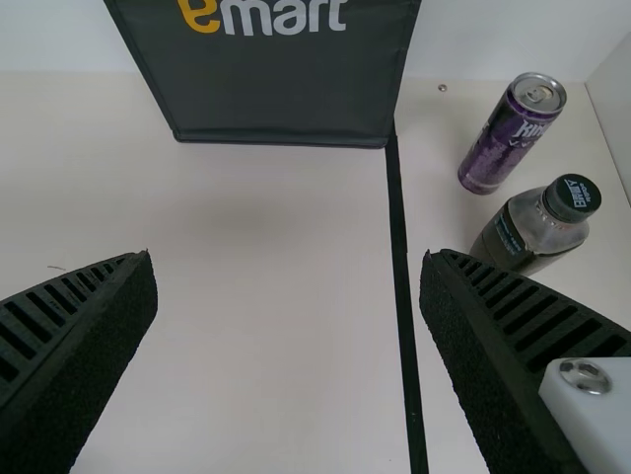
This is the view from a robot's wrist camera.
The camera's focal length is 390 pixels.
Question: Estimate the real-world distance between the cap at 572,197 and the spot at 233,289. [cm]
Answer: The distance is about 34.6 cm.

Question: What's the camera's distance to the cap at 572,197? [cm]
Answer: 31.5 cm from the camera.

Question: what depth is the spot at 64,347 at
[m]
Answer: Somewhere near 0.074 m.

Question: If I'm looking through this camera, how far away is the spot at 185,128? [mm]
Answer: It's 511 mm away.

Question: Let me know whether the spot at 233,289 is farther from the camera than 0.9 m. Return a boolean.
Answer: false

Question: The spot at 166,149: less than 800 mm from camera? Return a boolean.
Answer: true

